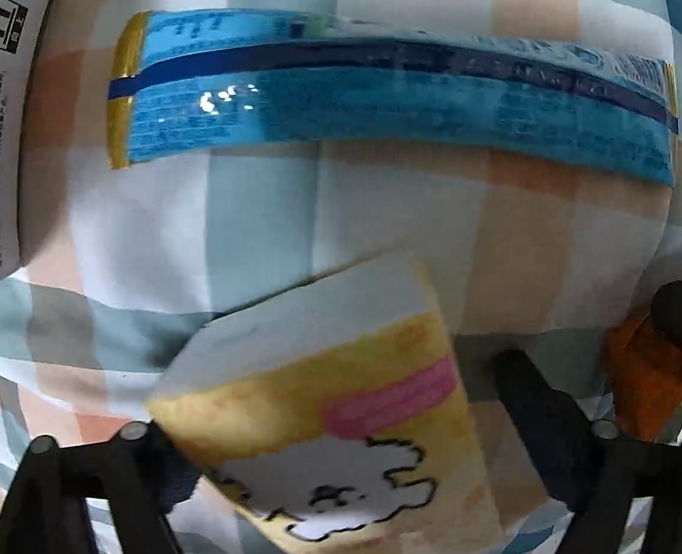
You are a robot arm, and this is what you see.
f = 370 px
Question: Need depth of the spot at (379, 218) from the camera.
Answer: about 0.086 meters

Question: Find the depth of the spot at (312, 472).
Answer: about 0.074 meters

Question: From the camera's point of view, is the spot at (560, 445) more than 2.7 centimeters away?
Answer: yes

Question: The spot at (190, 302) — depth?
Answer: about 0.092 meters

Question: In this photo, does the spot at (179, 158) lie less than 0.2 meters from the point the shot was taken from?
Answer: yes

